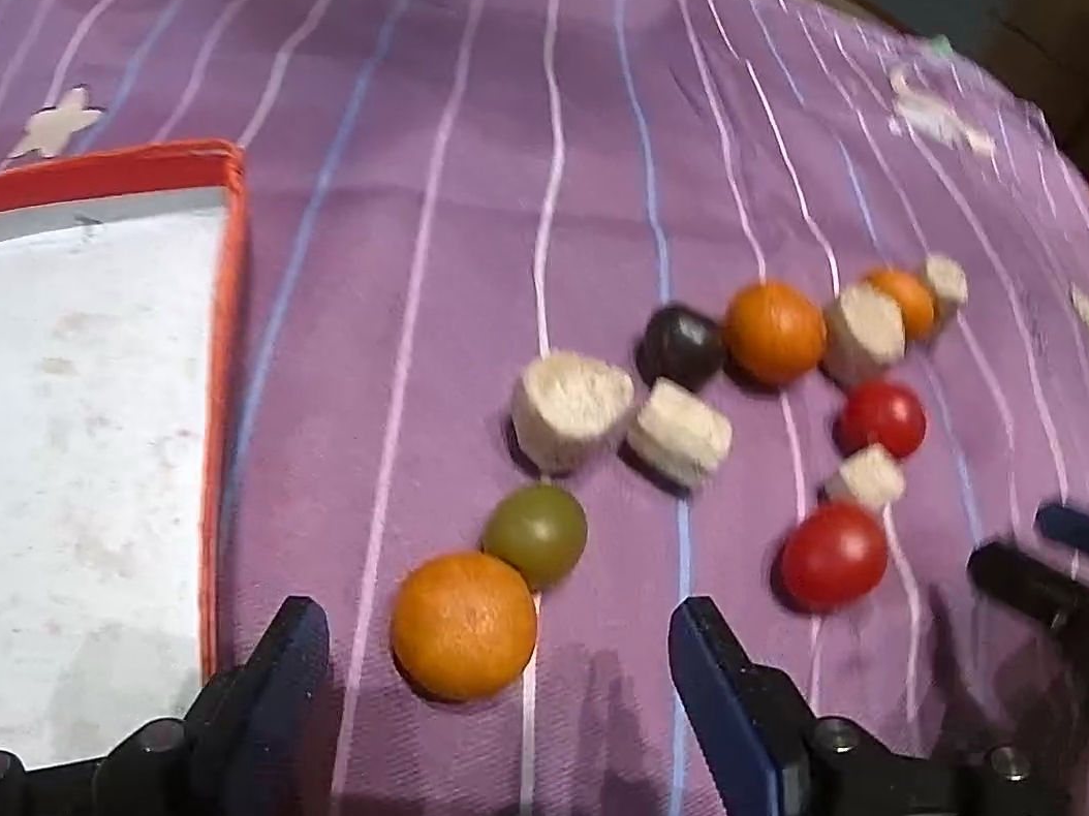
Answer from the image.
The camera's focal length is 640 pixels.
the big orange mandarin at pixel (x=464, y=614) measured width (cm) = 3.4
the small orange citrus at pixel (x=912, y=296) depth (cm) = 21.0
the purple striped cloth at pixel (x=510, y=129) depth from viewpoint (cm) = 24.9
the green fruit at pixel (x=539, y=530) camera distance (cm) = 15.6
